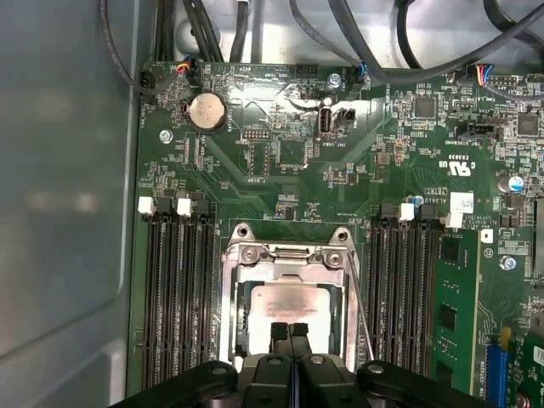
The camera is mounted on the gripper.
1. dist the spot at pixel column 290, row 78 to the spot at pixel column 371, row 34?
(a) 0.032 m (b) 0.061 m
(b)
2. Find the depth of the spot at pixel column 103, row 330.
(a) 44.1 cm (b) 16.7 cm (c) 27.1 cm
(b)
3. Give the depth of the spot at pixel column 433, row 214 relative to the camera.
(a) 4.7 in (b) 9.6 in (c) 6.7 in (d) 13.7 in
(c)
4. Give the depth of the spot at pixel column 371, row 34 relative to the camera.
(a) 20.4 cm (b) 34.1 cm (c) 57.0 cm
(a)
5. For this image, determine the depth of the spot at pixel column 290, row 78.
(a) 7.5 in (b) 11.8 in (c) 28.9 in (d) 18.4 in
(a)
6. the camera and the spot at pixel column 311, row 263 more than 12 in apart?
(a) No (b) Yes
(a)
